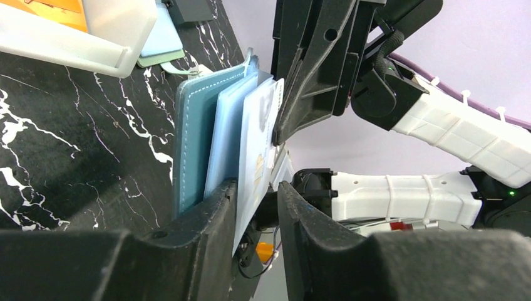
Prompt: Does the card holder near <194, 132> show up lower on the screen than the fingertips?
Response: No.

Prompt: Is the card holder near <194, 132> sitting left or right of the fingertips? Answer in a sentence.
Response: The side of the gripper that the card holder near <194, 132> is on is the left.

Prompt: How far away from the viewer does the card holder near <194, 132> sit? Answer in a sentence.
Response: The z-distance from the camera to the card holder near <194, 132> is 0.115 m.

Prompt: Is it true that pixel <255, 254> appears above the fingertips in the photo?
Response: No.

